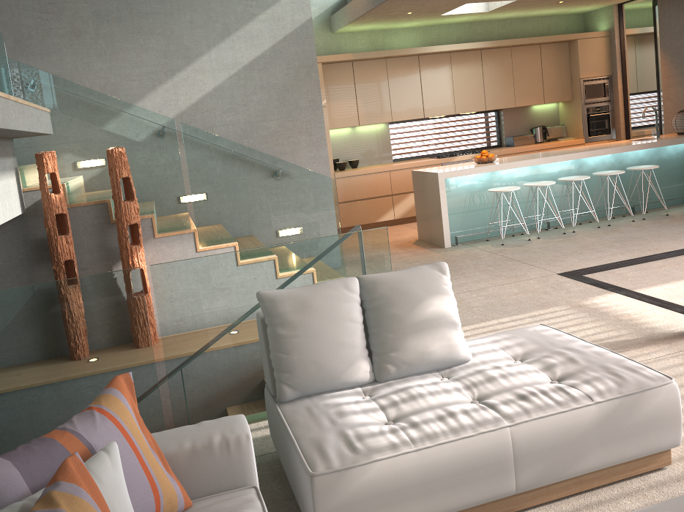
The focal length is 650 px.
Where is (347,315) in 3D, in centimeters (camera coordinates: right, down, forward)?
(2, 27, 300)

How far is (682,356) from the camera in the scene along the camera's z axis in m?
3.91

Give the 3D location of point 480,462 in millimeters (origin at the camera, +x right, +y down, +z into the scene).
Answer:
(516, 770, 2493)

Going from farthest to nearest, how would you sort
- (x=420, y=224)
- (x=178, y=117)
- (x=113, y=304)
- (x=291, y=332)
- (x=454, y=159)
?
1. (x=454, y=159)
2. (x=420, y=224)
3. (x=178, y=117)
4. (x=113, y=304)
5. (x=291, y=332)

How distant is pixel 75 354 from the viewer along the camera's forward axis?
132 inches

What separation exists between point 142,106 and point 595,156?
5582 mm

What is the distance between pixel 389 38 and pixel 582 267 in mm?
5262

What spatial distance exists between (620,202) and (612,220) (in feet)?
1.53

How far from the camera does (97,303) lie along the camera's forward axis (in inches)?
132

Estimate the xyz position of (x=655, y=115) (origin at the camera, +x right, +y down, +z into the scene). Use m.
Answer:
(4.16, -1.87, 8.51)

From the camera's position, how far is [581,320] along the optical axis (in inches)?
186

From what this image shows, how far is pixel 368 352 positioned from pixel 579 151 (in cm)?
595

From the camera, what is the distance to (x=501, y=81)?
394 inches

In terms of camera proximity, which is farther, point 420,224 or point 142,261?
point 420,224

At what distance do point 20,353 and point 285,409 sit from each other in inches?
56.8

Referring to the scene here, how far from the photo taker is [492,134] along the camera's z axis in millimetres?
10695

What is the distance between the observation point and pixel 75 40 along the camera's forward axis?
244 inches

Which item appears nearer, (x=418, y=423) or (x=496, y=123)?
(x=418, y=423)

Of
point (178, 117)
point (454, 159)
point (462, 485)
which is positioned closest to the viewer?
point (462, 485)

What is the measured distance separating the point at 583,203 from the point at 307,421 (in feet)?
21.7

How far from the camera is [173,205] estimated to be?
543cm

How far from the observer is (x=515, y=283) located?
5.85 metres
